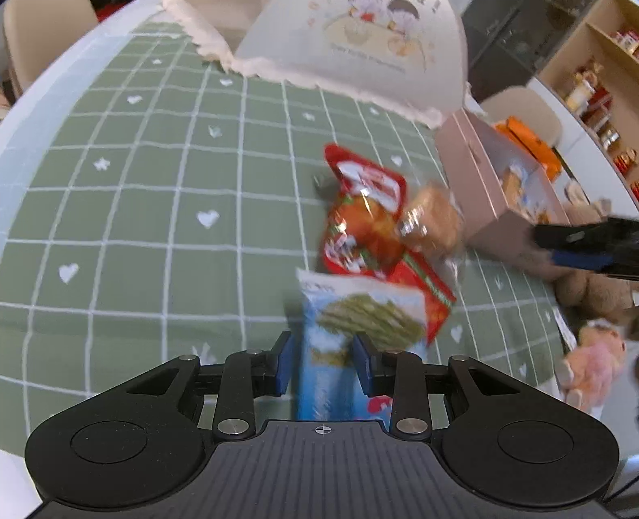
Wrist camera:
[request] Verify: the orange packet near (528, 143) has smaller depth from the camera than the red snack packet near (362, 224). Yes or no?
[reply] no
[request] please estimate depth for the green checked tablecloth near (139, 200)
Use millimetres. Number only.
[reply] 194
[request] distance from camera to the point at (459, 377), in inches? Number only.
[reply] 3.1
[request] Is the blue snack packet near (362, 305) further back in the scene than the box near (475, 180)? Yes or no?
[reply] no
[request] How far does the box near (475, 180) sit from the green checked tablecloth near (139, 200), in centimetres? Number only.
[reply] 33.3
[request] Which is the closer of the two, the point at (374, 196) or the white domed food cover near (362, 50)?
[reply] point at (374, 196)
